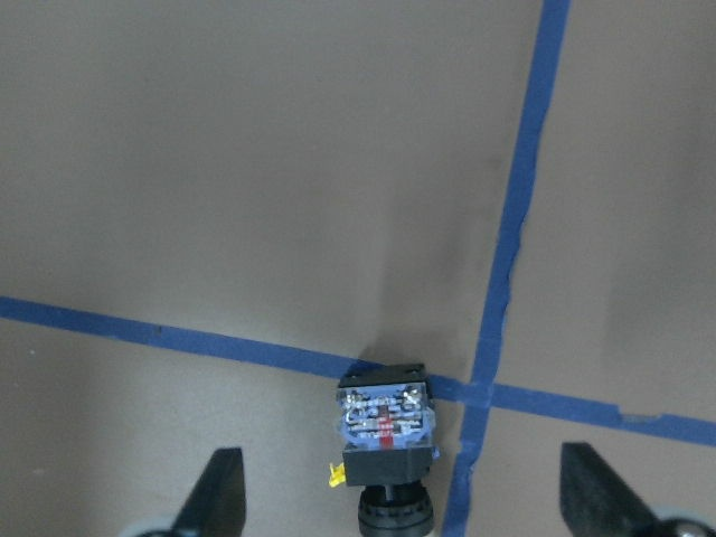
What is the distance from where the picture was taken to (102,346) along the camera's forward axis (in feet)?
0.751

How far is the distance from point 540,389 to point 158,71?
20.5 centimetres

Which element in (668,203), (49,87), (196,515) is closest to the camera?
(196,515)

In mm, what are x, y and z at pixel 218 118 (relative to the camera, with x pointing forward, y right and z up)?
(216, -58, 63)

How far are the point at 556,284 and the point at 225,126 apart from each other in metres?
0.149

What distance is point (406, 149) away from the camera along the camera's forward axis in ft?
0.682

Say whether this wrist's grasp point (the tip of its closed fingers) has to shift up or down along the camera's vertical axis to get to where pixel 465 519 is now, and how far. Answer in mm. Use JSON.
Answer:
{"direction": "down", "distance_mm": 46}

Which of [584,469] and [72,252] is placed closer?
[584,469]

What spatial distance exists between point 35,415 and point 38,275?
0.064m

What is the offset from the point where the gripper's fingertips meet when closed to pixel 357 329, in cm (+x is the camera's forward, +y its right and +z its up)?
(5.5, -1.3, 3.3)

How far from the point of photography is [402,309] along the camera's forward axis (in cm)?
21.3

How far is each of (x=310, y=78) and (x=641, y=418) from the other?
190mm

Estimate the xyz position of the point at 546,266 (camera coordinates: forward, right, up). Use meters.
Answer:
(0.205, 0.074, 0.001)

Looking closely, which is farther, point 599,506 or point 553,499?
point 553,499

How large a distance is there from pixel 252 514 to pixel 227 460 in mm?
107

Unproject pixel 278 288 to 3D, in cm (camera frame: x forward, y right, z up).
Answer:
(21.8, -3.4, -0.7)

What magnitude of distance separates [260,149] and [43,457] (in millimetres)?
172

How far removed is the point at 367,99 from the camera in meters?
0.208

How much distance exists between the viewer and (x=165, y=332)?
225mm

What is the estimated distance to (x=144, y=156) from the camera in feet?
0.724

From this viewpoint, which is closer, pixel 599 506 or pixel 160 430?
pixel 599 506

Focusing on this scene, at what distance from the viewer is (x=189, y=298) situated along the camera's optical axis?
22.3cm

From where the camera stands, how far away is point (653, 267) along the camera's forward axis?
20.1 centimetres

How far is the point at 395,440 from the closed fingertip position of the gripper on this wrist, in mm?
28

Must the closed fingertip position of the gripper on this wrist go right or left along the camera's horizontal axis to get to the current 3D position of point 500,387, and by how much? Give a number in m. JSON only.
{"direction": "right", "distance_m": 0.045}

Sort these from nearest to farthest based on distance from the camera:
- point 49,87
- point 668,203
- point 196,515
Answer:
point 196,515 → point 668,203 → point 49,87

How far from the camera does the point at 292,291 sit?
21.7 cm
